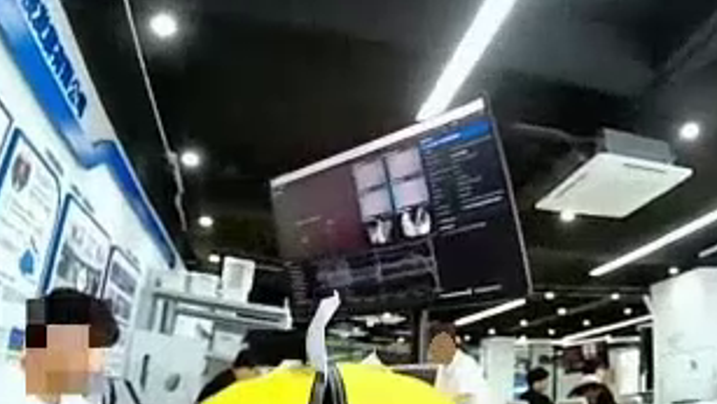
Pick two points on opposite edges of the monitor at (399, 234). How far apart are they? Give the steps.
True span ≈ 33.7 cm
Edge pixels: (377, 142), (416, 305)
Apparent span = √((416 - 377)² + (305 - 142)²) = 168 px
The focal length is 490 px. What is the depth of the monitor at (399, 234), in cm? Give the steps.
Depth = focal length · true span / apparent span = 490 · 33.7 / 168 = 98.3 cm
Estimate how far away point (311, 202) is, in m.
1.12
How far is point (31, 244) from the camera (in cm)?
211.7
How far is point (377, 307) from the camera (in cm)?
96.9
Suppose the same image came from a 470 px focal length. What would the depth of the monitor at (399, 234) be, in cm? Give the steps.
Depth = focal length · true span / apparent span = 470 · 33.7 / 168 = 94.3 cm
